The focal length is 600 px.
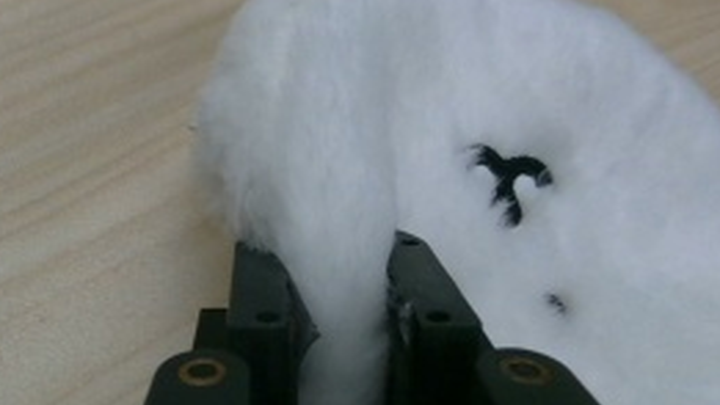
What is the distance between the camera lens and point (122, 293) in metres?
0.13

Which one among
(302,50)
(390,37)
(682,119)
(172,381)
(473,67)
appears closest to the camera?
(172,381)

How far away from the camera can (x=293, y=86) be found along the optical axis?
9.5 centimetres

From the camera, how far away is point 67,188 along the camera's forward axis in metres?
0.13

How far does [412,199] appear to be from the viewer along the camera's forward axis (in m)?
0.13

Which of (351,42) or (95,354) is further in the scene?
(95,354)

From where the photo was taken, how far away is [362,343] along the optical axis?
89 millimetres

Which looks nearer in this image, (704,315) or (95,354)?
(95,354)

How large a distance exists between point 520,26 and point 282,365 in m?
0.10

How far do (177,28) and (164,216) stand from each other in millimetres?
54

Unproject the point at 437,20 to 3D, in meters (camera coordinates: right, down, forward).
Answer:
(0.016, -0.038, 0.132)

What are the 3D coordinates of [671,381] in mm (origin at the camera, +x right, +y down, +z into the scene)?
(67, 39, 137)

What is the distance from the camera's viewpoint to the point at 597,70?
155 millimetres

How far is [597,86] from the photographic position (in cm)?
15.5

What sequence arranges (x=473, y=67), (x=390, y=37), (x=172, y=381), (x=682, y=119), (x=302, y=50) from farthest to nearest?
(x=682, y=119) → (x=473, y=67) → (x=390, y=37) → (x=302, y=50) → (x=172, y=381)

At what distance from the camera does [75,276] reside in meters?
0.13

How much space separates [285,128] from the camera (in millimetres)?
92

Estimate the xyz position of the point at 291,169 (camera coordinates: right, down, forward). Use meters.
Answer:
(-0.011, -0.005, 0.091)

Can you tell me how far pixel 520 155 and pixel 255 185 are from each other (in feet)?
0.25

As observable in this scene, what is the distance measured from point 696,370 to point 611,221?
0.04 metres

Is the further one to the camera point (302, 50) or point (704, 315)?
point (704, 315)

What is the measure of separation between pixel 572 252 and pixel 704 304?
0.099 ft

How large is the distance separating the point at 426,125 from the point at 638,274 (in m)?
0.06
